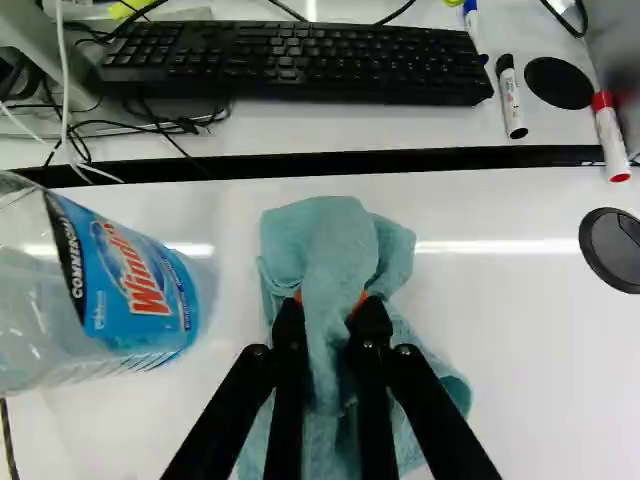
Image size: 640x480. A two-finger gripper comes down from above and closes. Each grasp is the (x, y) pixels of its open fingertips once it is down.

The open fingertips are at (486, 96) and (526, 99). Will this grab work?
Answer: Yes

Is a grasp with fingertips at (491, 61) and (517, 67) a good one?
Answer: No

